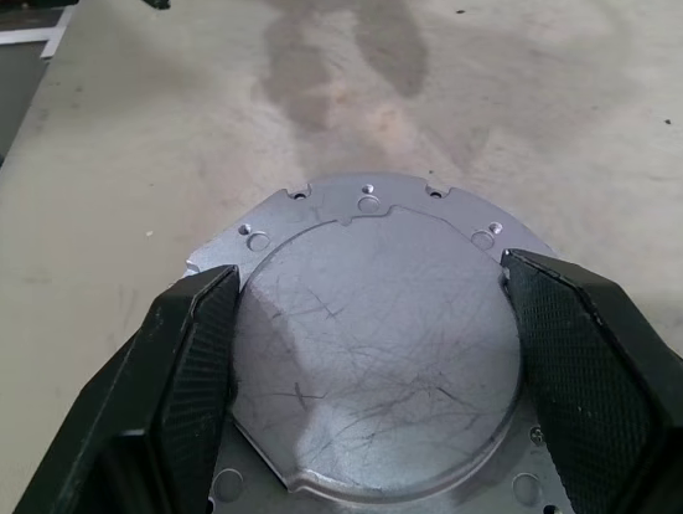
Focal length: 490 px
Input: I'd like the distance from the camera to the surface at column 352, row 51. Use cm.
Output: I'd say 19.2 centimeters.
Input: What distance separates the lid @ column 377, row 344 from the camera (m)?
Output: Depth: 0.093 meters.
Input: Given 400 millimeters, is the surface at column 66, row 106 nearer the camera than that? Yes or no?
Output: yes
